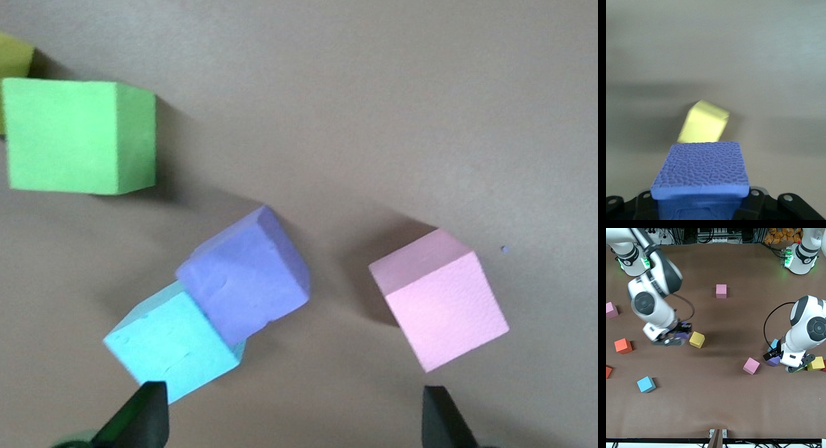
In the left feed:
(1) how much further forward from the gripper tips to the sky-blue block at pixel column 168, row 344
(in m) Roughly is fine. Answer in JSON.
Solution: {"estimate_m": 0.10}
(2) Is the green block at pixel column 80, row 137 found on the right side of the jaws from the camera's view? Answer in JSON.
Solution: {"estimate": false}
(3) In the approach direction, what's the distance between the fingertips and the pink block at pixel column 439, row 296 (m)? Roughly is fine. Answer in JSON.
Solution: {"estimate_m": 0.10}
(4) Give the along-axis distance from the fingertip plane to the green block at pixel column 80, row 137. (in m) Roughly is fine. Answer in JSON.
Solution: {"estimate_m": 0.08}
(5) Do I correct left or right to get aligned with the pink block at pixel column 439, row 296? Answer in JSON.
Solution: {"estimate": "right"}
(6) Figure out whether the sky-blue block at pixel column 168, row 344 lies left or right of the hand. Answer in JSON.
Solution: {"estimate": "left"}
